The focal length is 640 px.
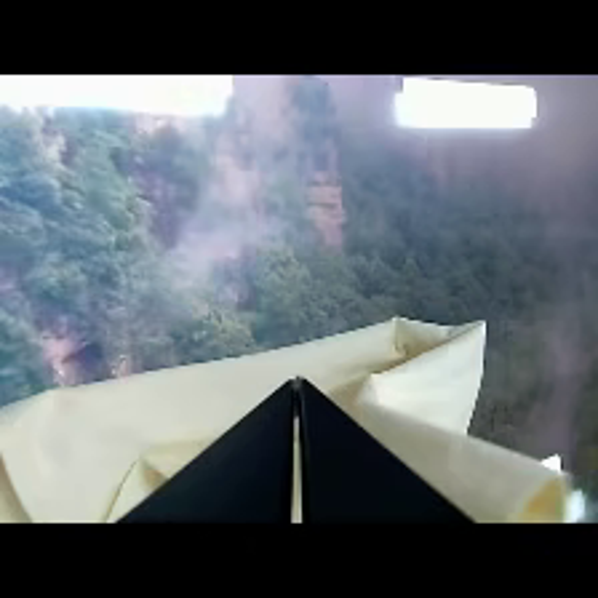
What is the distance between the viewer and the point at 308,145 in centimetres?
45.8

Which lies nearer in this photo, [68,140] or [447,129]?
[68,140]

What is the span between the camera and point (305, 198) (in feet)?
1.506

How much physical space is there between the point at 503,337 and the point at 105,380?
37.1 cm

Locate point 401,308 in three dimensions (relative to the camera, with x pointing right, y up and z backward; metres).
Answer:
(0.099, 0.001, -0.516)

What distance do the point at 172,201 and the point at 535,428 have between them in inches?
16.78

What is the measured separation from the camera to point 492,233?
1.880ft

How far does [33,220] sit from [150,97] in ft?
0.344

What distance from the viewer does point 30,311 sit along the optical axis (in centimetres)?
35.9

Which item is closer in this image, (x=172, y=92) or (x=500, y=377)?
(x=172, y=92)

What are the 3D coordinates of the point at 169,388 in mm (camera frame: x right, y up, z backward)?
(-68, -50, -402)

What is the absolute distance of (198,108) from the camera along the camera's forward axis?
0.410 m

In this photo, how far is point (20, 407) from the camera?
1.164 ft

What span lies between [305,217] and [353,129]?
3.18 inches

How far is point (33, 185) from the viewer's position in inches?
14.05

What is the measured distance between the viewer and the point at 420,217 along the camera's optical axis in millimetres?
523

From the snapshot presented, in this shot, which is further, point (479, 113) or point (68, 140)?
point (479, 113)

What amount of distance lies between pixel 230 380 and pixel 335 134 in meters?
0.196

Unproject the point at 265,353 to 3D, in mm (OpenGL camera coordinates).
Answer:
(-9, -30, -438)

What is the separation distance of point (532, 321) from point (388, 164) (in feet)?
0.750

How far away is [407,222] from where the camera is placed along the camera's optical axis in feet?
1.688
